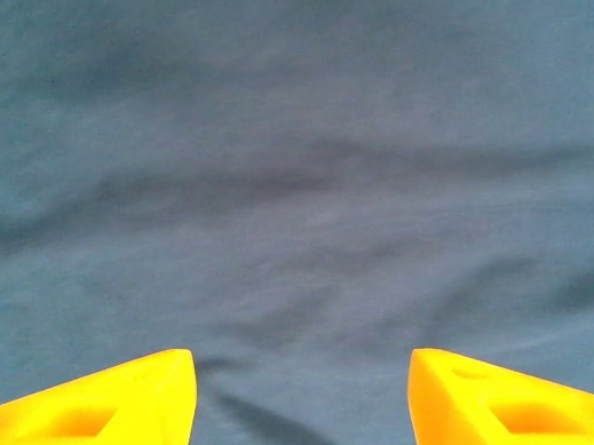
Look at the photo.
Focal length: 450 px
The spot at column 383, row 82 — depth in metres? Format: JSON
Answer:
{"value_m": 0.155}
I'd like the distance from the camera to the spot at column 348, row 372. (Unit: metres) Format: JSON
Answer:
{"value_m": 0.194}
depth check: the spot at column 549, row 309 vs the spot at column 348, row 203, which is farther
Format: JSON
Answer:
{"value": "spot at column 549, row 309"}
How far from the camera would you say the spot at column 359, row 311 is in metres? Format: JSON
Answer:
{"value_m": 0.185}
depth from camera for the spot at column 570, row 146
(Unit: metres) Format: JSON
Answer:
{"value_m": 0.176}
What is the Euclidean distance between the spot at column 383, row 82 and the spot at column 348, row 203 in metres? Format: JSON
Answer:
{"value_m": 0.045}
distance from camera to the spot at column 277, row 280 in metres? Format: JSON
Answer:
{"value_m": 0.174}
Not the pixel distance, the real one: how far is the spot at column 549, row 309 from the spot at column 348, row 372 in metres? Format: JSON
Answer:
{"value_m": 0.095}
